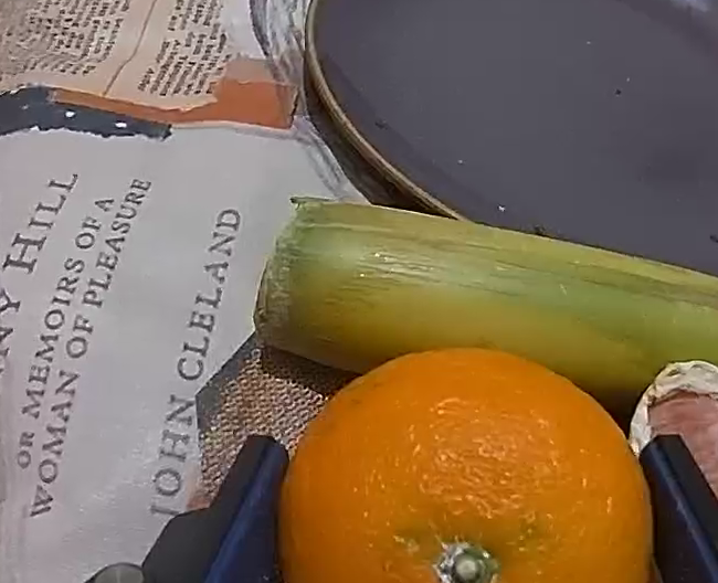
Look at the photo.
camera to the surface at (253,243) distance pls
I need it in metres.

Depth: 0.169m.

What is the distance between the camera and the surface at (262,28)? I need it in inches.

Looks like 8.9in.

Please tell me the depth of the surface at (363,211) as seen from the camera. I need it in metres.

It's about 0.136m away.

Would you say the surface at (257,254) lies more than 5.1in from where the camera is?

yes

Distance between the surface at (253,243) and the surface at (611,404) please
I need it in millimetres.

Estimated: 94mm.

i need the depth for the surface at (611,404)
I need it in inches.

Somewhere near 5.2in.

